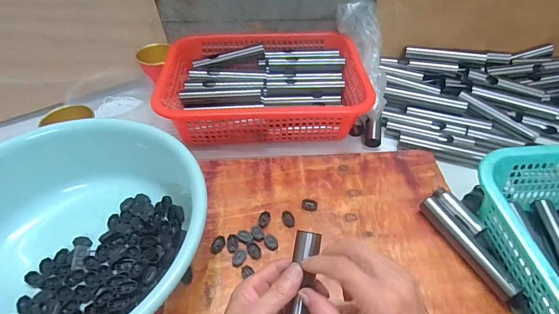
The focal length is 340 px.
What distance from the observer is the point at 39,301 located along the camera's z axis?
1.214 feet

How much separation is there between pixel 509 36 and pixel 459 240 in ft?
1.593

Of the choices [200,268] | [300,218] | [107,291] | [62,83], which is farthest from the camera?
[62,83]

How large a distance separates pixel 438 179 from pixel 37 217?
1.799ft

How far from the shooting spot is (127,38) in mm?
626

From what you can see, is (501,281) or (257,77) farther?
(257,77)

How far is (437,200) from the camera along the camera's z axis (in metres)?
0.457

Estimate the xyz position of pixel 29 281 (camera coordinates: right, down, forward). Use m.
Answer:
(-0.286, 0.142, 0.390)

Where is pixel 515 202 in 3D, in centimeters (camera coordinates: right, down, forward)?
(31.9, 6.2, 46.2)

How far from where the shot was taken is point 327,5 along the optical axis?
62.7 centimetres

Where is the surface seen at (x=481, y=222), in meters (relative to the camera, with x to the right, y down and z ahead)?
(0.259, 0.084, 0.439)

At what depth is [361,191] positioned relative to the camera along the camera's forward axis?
1.619 ft

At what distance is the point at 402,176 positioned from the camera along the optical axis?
0.514m

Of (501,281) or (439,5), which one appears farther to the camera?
(439,5)

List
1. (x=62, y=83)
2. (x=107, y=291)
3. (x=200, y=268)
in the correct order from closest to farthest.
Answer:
(x=107, y=291)
(x=200, y=268)
(x=62, y=83)

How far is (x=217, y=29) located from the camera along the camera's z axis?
2.135 feet

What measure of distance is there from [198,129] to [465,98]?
457 mm

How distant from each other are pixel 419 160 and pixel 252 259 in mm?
303

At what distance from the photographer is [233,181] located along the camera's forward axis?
50.8 cm

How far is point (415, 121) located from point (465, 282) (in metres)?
0.285

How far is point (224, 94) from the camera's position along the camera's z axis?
608mm

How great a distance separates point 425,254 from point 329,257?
192 millimetres
